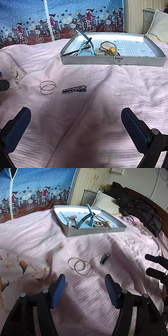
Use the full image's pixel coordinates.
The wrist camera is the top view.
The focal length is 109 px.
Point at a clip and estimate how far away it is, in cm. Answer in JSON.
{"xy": [74, 90], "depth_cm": 25.3}
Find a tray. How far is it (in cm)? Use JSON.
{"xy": [113, 61], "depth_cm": 30.3}
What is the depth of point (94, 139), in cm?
14.3
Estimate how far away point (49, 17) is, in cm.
91.6
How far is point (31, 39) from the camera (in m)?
1.062
